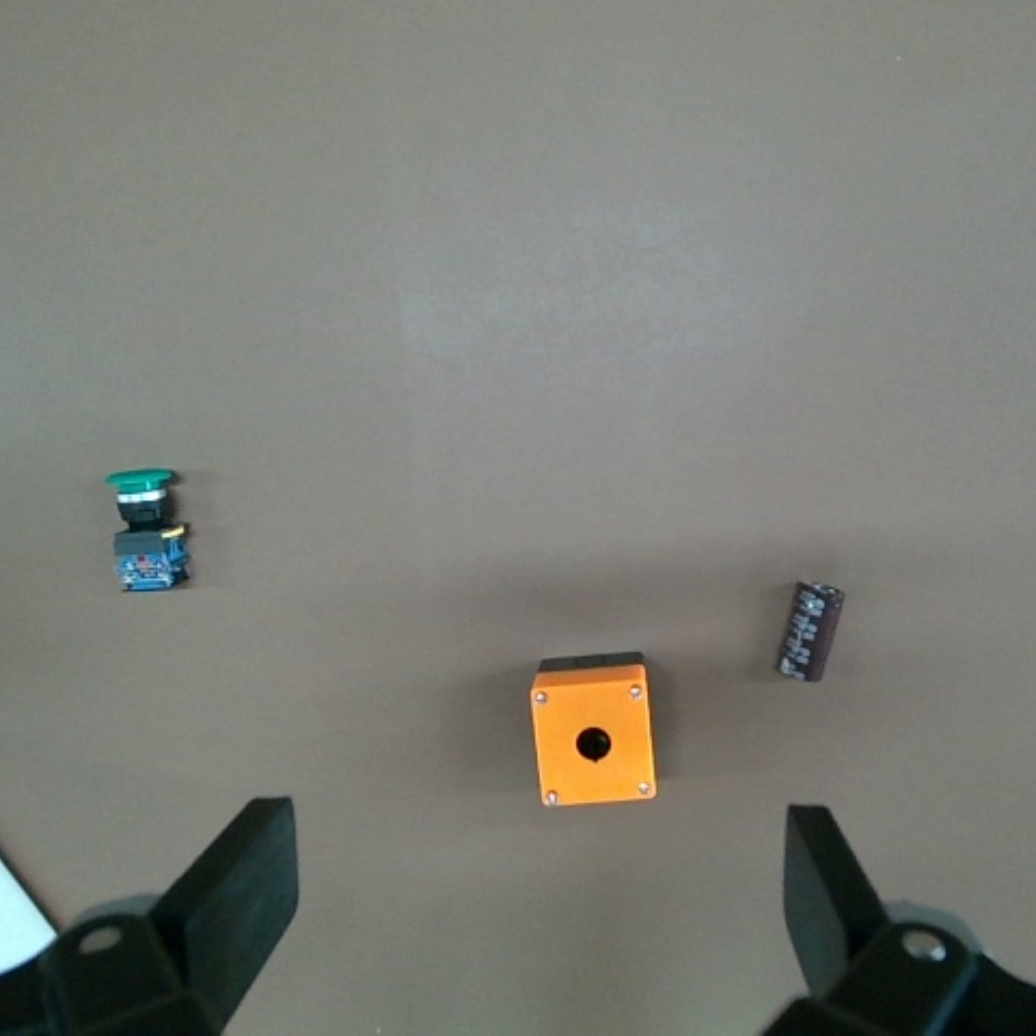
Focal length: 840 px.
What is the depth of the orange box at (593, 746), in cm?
53.5
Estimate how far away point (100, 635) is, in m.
0.58
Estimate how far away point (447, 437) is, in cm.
55.6
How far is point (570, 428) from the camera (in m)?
0.55
